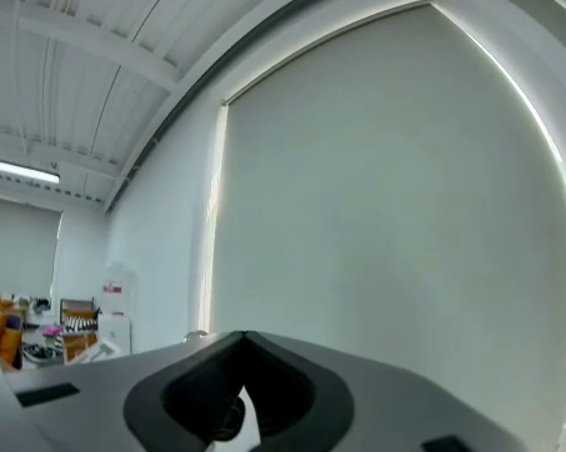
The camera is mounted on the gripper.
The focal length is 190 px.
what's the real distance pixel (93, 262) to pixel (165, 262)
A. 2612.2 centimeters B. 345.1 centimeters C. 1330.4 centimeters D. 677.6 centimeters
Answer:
B.
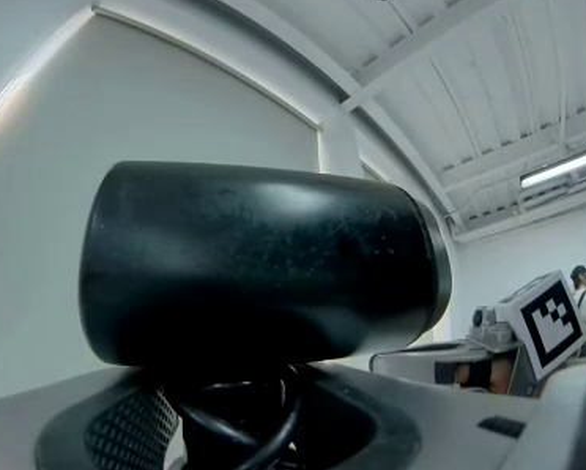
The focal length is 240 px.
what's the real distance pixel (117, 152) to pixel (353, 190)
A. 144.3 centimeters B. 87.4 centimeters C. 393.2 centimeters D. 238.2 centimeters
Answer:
B.
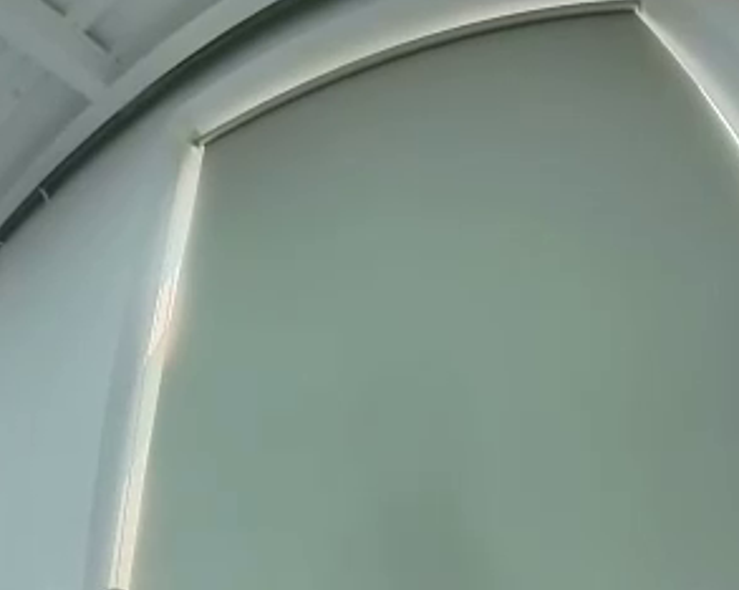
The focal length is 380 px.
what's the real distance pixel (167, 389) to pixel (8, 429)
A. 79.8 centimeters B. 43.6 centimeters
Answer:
A.
